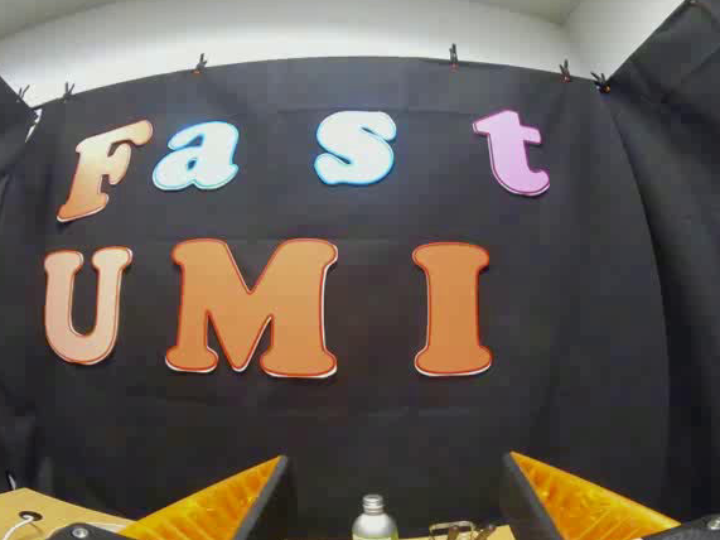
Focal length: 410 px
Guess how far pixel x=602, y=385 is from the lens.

Approximately 74.8 centimetres.

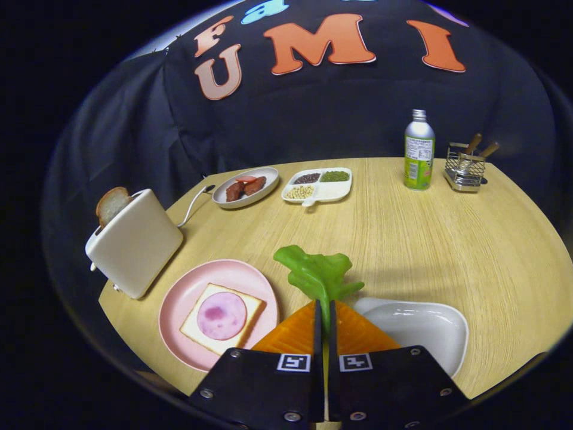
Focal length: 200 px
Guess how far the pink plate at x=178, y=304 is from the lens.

Approximately 24.8 centimetres.

